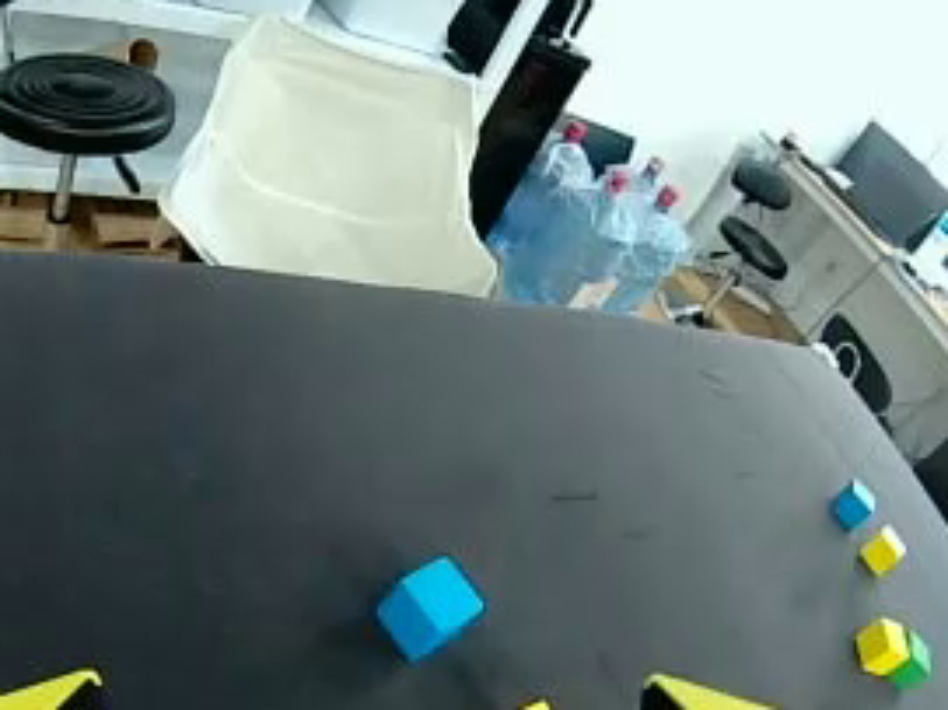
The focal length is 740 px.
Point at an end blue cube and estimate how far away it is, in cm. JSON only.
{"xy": [432, 603], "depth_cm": 31.1}
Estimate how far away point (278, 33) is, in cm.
122.0
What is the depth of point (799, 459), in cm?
62.2
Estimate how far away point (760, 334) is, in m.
2.771
